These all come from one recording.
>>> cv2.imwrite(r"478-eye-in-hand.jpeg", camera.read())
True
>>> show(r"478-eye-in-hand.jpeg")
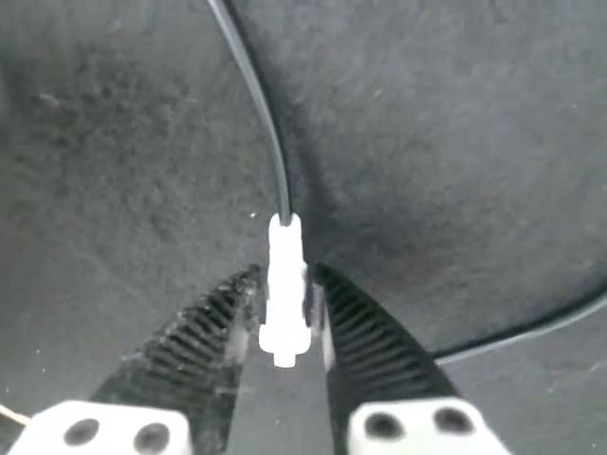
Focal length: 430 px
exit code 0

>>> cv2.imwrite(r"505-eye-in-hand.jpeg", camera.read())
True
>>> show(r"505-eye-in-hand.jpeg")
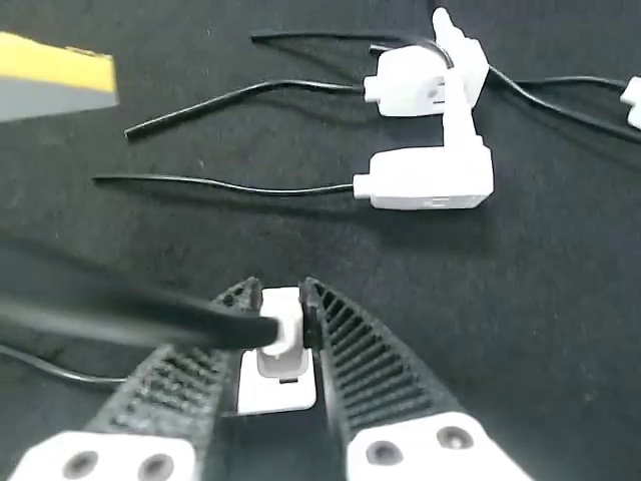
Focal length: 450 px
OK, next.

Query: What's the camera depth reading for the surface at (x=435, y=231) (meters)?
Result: 0.201 m
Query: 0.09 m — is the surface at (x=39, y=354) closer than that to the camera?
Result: Nope
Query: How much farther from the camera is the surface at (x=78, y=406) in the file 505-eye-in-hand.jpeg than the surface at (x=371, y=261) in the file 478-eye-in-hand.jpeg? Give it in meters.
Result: 0.045 m
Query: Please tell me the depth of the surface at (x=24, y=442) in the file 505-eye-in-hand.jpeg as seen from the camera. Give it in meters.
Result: 0.172 m
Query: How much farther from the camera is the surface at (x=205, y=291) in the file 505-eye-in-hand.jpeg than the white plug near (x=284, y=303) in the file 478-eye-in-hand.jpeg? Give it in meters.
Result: 0.072 m
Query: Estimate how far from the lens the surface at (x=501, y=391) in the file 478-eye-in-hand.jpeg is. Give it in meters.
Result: 0.163 m
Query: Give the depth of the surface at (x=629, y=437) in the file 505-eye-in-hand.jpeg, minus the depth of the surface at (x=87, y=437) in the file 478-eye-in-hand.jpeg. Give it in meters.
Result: 0.084 m
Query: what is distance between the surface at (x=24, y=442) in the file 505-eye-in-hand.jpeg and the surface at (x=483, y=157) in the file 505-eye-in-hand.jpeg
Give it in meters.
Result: 0.209 m
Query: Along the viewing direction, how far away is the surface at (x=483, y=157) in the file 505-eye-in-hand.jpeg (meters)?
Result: 0.183 m
